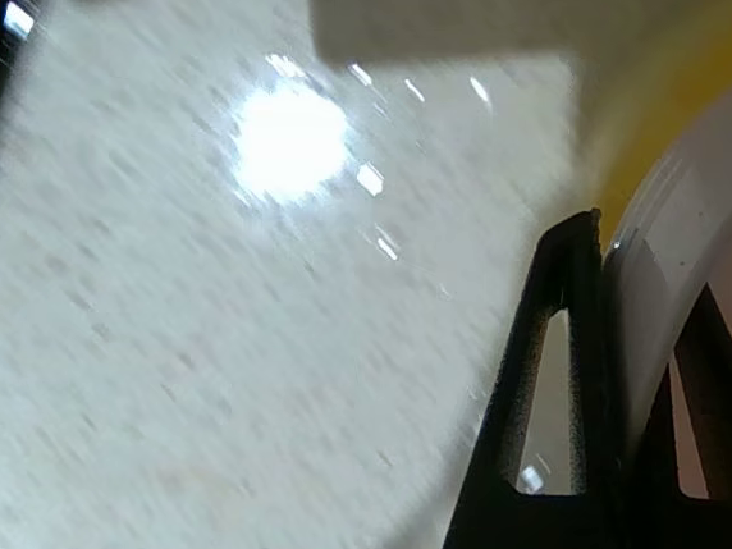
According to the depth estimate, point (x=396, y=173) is 19 cm from the camera.
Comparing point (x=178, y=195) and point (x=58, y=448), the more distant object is point (x=58, y=448).
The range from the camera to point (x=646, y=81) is 18 cm.
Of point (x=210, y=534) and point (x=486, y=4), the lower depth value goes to point (x=486, y=4).
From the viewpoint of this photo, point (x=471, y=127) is 18 cm away.
